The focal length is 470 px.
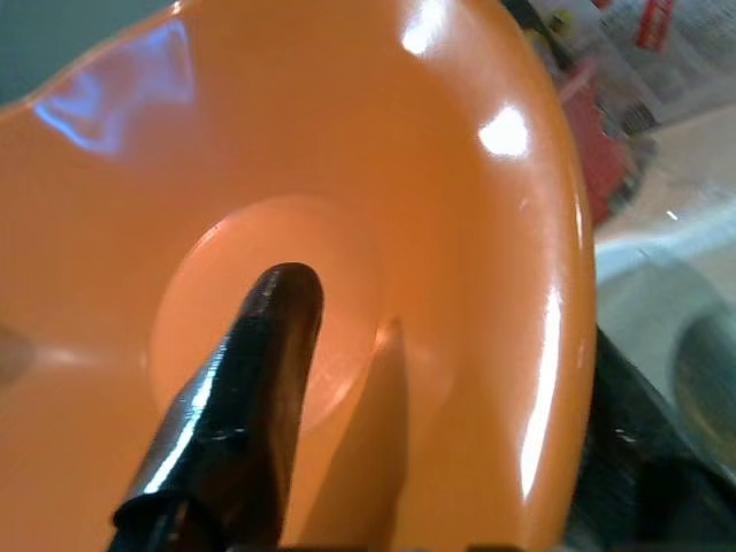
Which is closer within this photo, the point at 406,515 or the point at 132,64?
the point at 406,515

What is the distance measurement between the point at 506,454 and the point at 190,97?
16.3 centimetres

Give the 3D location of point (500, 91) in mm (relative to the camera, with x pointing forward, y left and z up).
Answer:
(83, -24, 32)

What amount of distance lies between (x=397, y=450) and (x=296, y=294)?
3.5 centimetres

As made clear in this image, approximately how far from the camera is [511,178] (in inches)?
3.05

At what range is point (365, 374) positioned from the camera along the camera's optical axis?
0.123 m

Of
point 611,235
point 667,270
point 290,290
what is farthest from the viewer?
point 611,235

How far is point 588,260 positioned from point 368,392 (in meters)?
0.067

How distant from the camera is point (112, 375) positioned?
6.64 inches

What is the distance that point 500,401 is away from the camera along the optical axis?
0.065m

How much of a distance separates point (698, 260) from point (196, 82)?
218 millimetres

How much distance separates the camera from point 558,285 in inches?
2.50

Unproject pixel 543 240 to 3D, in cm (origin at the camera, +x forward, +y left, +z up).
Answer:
(6.7, -2.6, 0.4)

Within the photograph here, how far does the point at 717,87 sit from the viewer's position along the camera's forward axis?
1.006 feet

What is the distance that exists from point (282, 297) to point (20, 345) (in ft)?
0.460

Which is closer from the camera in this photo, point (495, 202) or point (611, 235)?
point (495, 202)

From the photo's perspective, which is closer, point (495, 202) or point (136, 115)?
point (495, 202)

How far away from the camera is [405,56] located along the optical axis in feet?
0.362

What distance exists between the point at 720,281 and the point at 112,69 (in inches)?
9.70

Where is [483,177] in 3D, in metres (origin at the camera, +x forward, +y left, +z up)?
(0.085, -0.022, 0.017)

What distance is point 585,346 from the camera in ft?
0.199

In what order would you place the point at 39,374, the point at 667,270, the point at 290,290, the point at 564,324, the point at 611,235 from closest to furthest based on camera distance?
the point at 564,324 → the point at 290,290 → the point at 39,374 → the point at 667,270 → the point at 611,235

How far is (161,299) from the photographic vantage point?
0.179 metres
